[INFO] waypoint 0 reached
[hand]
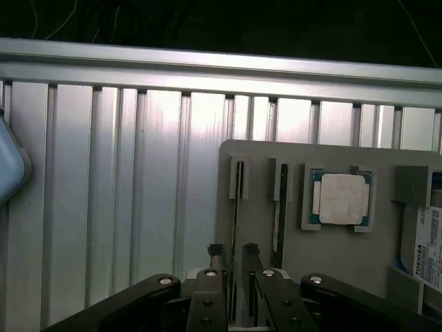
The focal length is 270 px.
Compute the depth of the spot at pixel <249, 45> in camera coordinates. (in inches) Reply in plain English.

Close to 41.3 inches.

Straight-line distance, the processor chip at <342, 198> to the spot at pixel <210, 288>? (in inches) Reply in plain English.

7.1 inches or so.

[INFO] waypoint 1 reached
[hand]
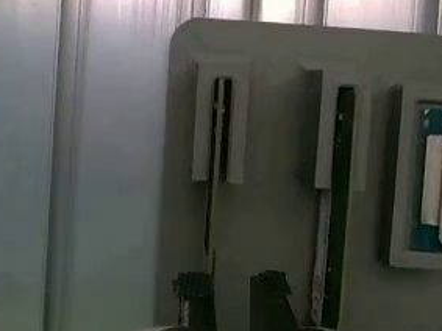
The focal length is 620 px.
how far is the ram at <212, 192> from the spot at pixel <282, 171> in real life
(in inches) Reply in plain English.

The distance is about 1.1 inches.

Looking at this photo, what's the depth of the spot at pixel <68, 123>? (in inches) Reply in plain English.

8.2 inches from the camera.

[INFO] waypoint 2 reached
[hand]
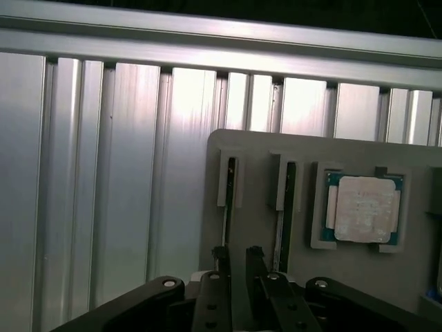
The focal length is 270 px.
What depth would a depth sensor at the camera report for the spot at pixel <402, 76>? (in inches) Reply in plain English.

Roughly 7.8 inches.

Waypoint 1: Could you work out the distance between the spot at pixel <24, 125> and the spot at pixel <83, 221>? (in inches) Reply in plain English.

approx 1.5 inches

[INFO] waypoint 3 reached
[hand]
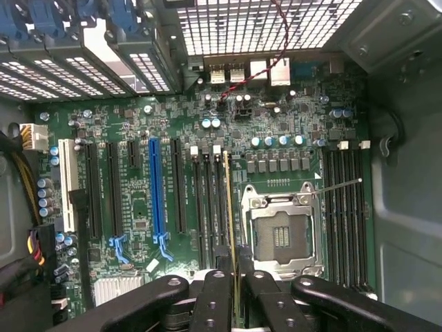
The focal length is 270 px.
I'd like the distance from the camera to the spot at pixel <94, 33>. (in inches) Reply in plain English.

The camera is 6.1 inches from the spot at pixel <94, 33>.

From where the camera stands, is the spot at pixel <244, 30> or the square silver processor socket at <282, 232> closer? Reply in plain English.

That's the spot at pixel <244, 30>.

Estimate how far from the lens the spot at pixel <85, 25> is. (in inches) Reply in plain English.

6.0 inches from the camera.

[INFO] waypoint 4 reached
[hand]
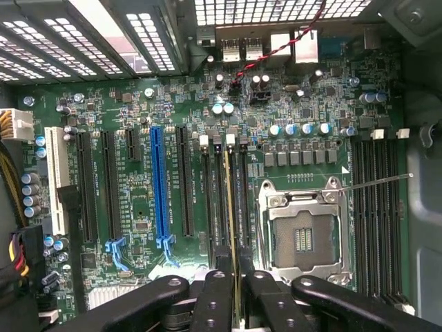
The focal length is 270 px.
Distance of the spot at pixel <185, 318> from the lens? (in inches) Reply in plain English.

Approximately 3.7 inches.

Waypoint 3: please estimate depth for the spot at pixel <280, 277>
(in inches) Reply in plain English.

It's about 10.2 inches away.

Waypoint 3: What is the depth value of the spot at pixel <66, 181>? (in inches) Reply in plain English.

It's about 9.9 inches away.

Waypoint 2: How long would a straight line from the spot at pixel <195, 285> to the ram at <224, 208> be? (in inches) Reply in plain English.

3.3 inches

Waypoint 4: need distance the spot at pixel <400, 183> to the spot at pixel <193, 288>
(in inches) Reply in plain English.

About 8.2 inches.

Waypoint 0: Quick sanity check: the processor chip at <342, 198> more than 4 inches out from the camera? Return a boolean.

True

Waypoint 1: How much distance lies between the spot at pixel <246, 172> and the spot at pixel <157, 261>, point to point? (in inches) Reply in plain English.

1.7 inches

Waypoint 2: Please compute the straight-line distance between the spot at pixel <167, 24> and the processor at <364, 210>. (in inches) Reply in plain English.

~7.3 inches

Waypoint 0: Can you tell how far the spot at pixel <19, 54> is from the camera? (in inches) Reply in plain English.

Depth: 9.7 inches.

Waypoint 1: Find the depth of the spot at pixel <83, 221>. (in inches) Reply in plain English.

It's roughly 8.2 inches from the lens.

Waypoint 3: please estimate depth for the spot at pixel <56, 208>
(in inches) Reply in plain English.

It's about 10.4 inches away.

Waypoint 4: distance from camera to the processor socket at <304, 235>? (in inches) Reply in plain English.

That's 9.0 inches.

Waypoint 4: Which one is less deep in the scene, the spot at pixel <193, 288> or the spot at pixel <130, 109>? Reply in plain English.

Looks like the spot at pixel <193, 288>.

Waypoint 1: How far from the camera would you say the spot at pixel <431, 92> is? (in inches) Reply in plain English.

7.6 inches from the camera.

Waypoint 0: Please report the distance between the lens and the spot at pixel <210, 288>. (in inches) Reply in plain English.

Somewhere near 3.8 inches.

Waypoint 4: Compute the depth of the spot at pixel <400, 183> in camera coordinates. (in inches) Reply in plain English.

The camera is 9.0 inches from the spot at pixel <400, 183>.

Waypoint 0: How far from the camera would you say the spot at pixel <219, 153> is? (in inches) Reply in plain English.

10.0 inches from the camera.

